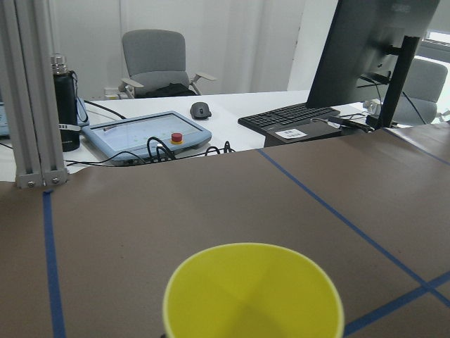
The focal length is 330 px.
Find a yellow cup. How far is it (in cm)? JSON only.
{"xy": [249, 290], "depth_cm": 16.3}
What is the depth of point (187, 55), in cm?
233.9
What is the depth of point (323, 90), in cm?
83.4
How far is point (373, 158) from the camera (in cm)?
70.6
